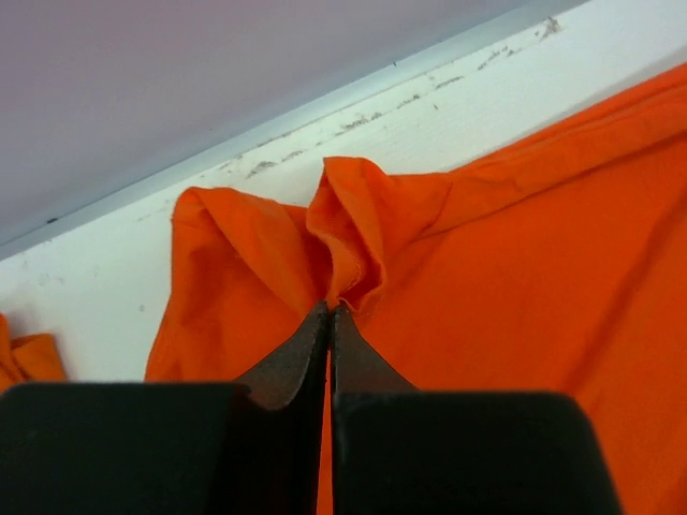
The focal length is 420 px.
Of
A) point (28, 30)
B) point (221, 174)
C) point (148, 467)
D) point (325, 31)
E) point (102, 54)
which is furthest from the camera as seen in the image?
point (221, 174)

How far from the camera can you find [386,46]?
0.29 meters

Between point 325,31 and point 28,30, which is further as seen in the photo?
point 325,31

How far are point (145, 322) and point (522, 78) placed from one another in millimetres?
307

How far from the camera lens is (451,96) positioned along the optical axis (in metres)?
0.29

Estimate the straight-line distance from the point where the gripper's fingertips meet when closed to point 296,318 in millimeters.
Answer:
108

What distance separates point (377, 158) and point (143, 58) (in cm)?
14.9

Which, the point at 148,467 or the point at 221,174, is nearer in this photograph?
the point at 148,467

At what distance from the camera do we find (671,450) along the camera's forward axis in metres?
0.24

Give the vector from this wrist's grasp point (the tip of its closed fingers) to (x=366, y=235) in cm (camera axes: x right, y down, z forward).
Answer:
(1.6, -3.7, 6.6)

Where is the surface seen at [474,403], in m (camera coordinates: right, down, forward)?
(0.010, 0.011, 0.033)

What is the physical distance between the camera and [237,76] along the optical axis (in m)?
0.26

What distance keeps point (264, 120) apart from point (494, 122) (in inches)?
6.35

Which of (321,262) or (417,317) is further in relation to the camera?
(417,317)

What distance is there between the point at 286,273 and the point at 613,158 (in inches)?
8.70

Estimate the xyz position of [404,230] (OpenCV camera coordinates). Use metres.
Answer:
(0.033, -0.019, 0.255)

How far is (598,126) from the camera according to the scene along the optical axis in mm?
264

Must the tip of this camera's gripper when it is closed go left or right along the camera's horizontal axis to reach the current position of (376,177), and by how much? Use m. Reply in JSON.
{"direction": "right", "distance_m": 0.023}

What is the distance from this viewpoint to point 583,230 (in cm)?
26.5

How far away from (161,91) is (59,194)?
0.12 meters

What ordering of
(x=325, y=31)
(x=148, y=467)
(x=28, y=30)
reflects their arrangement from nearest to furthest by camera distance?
(x=148, y=467) < (x=28, y=30) < (x=325, y=31)

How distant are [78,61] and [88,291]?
5.88 inches

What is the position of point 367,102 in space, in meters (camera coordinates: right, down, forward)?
(0.012, -0.112, 0.294)

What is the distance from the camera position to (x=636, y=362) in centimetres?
24.7

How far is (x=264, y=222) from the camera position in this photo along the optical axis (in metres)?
0.23

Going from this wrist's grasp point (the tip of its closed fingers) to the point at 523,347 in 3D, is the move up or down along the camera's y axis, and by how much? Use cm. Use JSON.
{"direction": "down", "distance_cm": 2.8}

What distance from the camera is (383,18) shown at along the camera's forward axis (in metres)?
0.27
